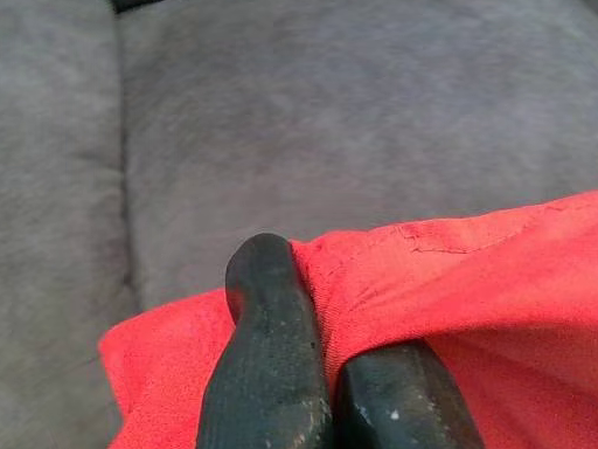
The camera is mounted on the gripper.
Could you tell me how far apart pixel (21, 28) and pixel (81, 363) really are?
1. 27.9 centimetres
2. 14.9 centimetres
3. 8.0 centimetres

1

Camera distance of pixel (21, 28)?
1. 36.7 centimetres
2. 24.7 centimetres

1

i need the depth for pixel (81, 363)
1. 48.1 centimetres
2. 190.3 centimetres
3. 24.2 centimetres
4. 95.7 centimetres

3

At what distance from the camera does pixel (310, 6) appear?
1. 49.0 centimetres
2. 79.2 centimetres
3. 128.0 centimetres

1

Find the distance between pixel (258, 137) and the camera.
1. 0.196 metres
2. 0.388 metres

2

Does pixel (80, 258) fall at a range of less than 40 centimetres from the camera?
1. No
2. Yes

2

